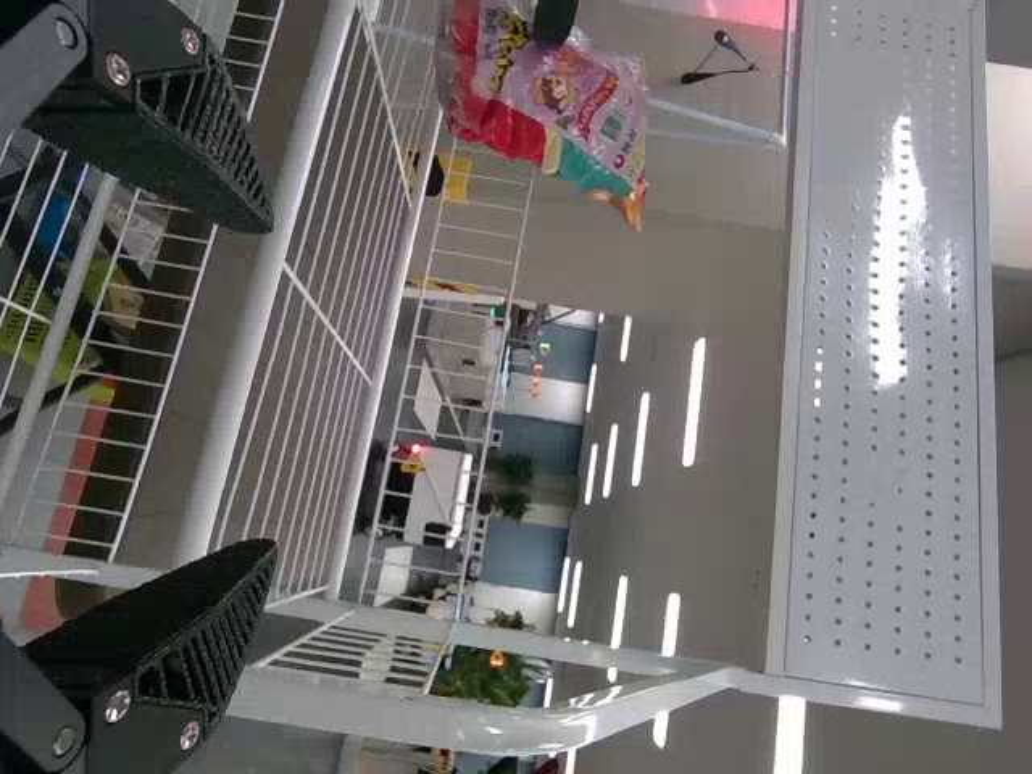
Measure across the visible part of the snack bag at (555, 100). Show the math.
True span ≈ 18.2 cm
Edge pixels: (438, 40), (644, 146)
Span in pixels = √((644 - 438)² + (146 - 40)²) = 232 px
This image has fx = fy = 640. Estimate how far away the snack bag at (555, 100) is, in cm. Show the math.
Depth = focal length × true span / span in pixels = 640 × 18.2 / 232 = 50.2 cm
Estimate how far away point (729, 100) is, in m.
1.801
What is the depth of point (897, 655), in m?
0.498
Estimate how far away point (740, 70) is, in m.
1.801
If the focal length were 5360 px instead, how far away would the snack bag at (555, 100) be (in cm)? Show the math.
Depth = focal length × true span / span in pixels = 5360 × 18.2 / 232 = 420.5 cm
